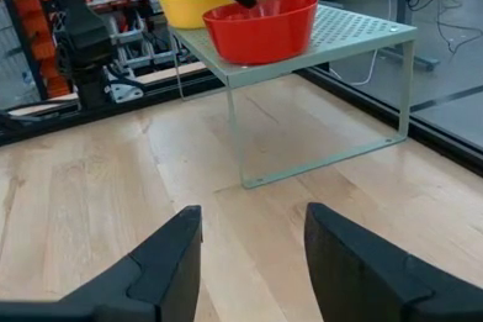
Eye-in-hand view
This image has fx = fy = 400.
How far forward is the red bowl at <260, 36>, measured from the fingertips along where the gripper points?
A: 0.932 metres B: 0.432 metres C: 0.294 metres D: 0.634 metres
C
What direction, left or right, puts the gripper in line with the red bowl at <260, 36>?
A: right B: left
A
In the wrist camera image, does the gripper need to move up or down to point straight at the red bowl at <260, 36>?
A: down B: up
B
